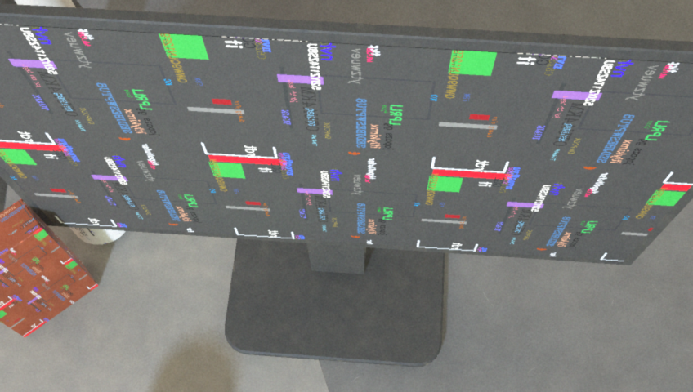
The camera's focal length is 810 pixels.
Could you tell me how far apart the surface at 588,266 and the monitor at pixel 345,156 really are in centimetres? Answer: 39.1 cm
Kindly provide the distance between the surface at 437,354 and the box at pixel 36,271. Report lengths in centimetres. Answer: 39.1 cm
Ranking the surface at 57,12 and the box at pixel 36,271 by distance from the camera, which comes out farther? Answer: the box at pixel 36,271
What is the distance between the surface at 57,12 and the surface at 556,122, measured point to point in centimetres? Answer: 30.0 cm
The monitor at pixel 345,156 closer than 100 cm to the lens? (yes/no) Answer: yes
